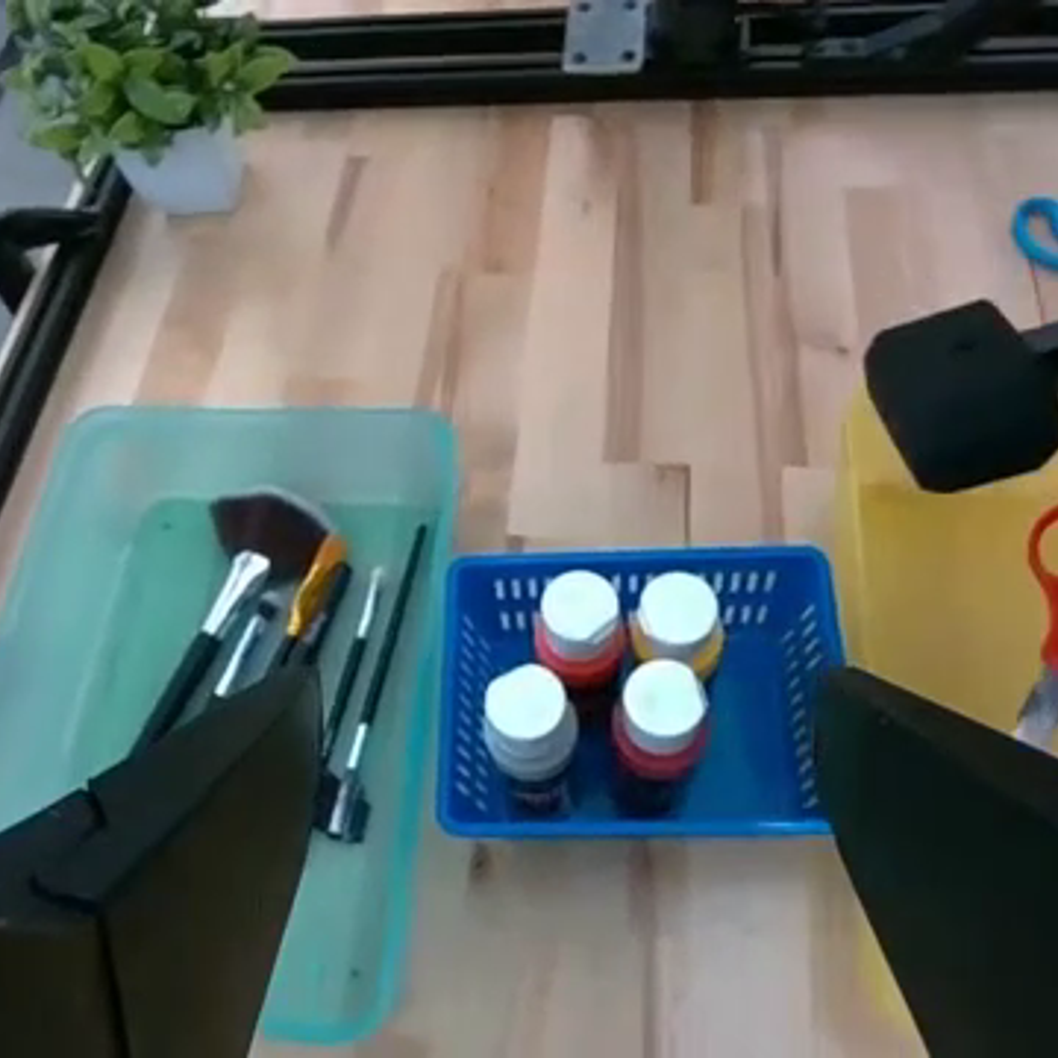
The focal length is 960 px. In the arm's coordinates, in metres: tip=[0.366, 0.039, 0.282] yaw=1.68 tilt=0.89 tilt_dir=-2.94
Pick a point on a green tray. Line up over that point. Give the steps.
Green tray: at (124, 486)
Spot straight below the gripper: (603, 980)
Gap right in the picture ≈ -0.225 m
Gap up in the picture ≈ 0.228 m
Picture right, in the arm's axes = (cos(yaw), sin(yaw)) = (cos(1.68), sin(1.68)) = (-0.109, 0.994)
Picture up, in the arm's axes = (-sin(yaw), cos(yaw)) = (-0.994, -0.109)
Move = gap right × picture right + gap up × picture up = -0.225 × (-0.109, 0.994) + 0.228 × (-0.994, -0.109) = (-0.202, -0.249) m
New position = tip + move = (0.366, 0.039) + (-0.202, -0.249) = (0.164, -0.210) m
Distance to move = √((-0.202)² + (-0.249)²) = 0.321 m
Lined up before the move (within 0.02 m)? 0.321 ≥ 0.02, so no
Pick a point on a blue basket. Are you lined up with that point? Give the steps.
Blue basket: at (786, 692)
Spot straight below the gripper: (603, 980)
Gap right in the picture ≈ 0.085 m
Gap up in the picture ≈ 0.110 m
Picture right, in the arm's axes = (cos(yaw), sin(yaw)) = (cos(1.68), sin(1.68)) = (-0.109, 0.994)
Picture up, in the arm's axes = (-sin(yaw), cos(yaw)) = (-0.994, -0.109)
Move = gap right × picture right + gap up × picture up = 0.085 × (-0.109, 0.994) + 0.110 × (-0.994, -0.109) = (-0.119, 0.073) m
New position = tip + move = (0.366, 0.039) + (-0.119, 0.073) = (0.247, 0.112) m
Distance to move = √((-0.119)² + 0.073²) = 0.140 m
Lined up (within 0.02 m)? 0.140 ≥ 0.02, so no
